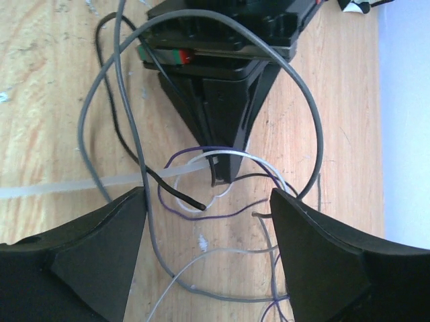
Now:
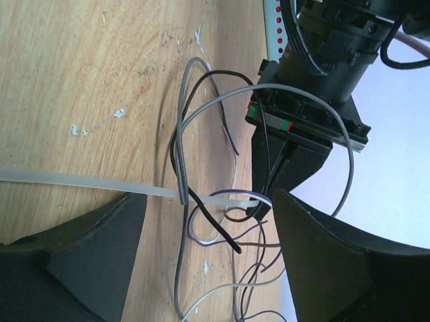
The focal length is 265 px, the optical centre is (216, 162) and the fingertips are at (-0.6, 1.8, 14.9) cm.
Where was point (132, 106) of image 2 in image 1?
[19, 87]
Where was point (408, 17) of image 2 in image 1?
out of view
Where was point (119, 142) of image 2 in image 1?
[6, 128]
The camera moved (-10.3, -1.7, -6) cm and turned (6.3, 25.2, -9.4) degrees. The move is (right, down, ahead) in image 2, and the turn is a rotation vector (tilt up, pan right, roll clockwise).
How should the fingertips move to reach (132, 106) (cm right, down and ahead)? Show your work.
Match in image 1: (19, 87)
Lens distortion: small
Corrected for the turn = (19, 87) rotated by (-6.3, -25.2, 9.4) degrees = (-228, 18)
Disparity in x = -228 - 132 = -360 px
Pixels from centre = -228 - 216 = -444 px
Depth = (focal length * move right - pixels from centre * move ahead) / disparity = (265 * (-10.3) - (-444) * (-6)) / (-360) = (-2729.5 - 2664) / (-360) = -5393.5 / (-360) = 15.0 cm
Right of the camera = (x - centre x) * depth / focal length = (132 - 216) * 15.0 / 265 = -4.8 cm
Down from the camera = (y - centre y) * depth / focal length = (106 - 162) * 15.0 / 265 = -3.2 cm
Offset = (right, down, depth) - fingertips = (-4.8, -3.2, 15.0) - (-0.6, 1.8, 14.9) = (-4.2, -5.0, 0.1) cm
Would the fingertips close on that exact spot? no
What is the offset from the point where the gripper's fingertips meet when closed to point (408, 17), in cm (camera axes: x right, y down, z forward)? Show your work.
Match in image 1: out of view, so can't triangulate
Depth by eye: about 16.1 cm
Right of the camera: about 11.8 cm
Down from the camera: about -9.0 cm
Offset = (right, down, depth) - fingertips = (11.8, -9.0, 16.1) - (-0.6, 1.8, 14.9) = (12.4, -10.8, 1.2) cm
Would the fingertips close on that exact spot? no
